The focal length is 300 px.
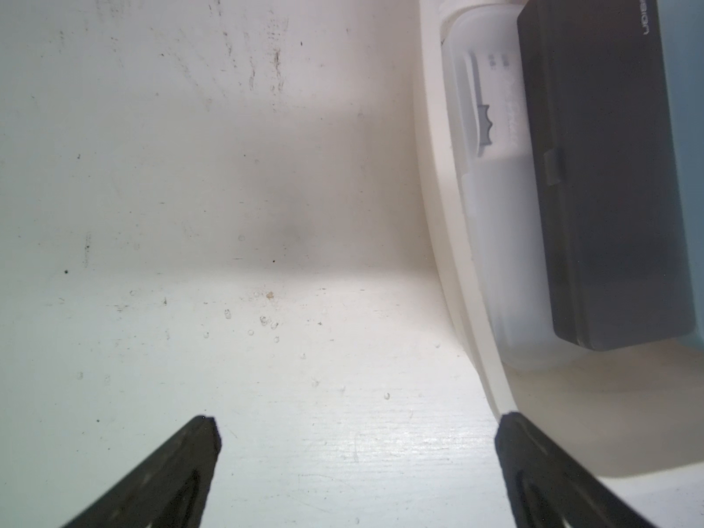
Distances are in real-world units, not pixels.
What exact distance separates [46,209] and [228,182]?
103 mm

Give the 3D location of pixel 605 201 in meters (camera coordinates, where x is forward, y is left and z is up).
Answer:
(0.163, -0.144, 0.033)

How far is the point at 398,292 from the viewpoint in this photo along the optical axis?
0.196 m

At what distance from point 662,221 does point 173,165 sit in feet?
0.962

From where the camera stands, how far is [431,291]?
19.7 centimetres

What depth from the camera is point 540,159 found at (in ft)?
0.564

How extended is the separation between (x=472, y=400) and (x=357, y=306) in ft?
0.325

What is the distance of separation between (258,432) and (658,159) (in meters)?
0.284

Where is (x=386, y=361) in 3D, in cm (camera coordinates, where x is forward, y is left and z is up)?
(19.5, -2.3, -6.0)

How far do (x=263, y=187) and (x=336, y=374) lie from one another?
121mm

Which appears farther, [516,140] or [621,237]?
[516,140]

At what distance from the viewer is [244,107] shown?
18.8 cm

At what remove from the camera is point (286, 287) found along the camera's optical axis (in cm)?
18.9

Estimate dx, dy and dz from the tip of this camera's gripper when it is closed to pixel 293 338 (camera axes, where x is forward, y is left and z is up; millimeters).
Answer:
(94, 40, 5)

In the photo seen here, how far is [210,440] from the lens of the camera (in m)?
0.093

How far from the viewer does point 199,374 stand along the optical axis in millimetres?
184

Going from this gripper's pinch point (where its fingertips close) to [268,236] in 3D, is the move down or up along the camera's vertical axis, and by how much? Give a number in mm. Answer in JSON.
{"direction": "up", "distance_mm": 66}

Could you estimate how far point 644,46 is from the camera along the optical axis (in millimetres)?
161

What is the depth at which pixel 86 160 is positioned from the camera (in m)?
0.180

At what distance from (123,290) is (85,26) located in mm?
150

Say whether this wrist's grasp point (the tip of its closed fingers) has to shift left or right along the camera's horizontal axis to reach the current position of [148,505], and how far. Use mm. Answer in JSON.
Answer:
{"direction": "left", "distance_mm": 48}

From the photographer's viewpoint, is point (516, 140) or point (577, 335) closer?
point (577, 335)

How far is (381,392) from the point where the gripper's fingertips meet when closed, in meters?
0.104

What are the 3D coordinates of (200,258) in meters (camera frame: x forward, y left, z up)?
(0.185, 0.093, 0.003)
